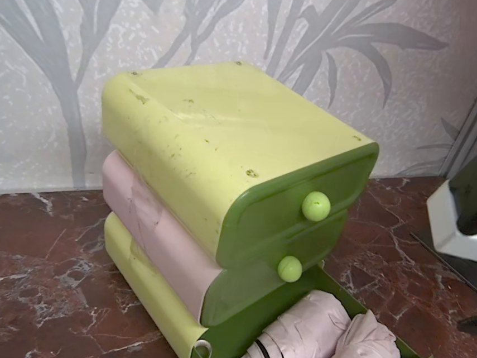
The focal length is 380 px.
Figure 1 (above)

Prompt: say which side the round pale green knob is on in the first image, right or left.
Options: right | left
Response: right

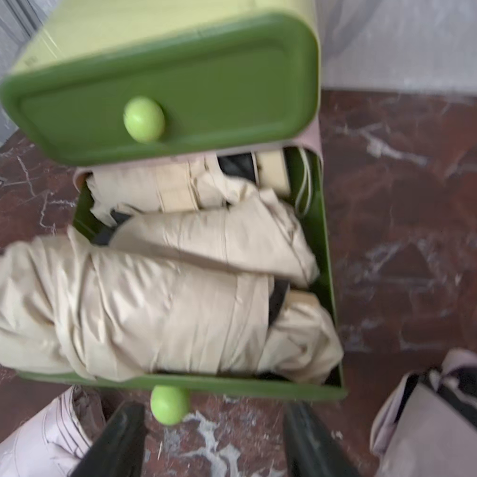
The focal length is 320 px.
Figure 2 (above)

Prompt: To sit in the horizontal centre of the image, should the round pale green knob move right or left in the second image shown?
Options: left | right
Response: right

